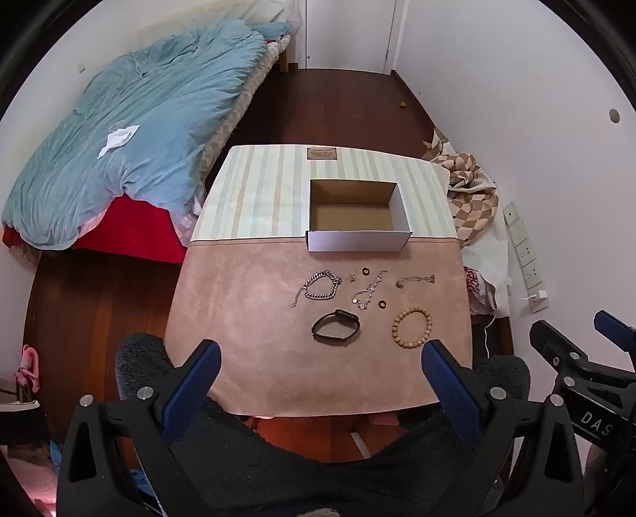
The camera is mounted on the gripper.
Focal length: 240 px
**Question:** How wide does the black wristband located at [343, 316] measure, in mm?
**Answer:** 73

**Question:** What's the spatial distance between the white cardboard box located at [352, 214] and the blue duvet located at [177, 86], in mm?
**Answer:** 773

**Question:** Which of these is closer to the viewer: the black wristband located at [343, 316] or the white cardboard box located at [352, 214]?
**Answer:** black wristband

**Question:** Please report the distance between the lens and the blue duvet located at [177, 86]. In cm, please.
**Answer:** 56.2

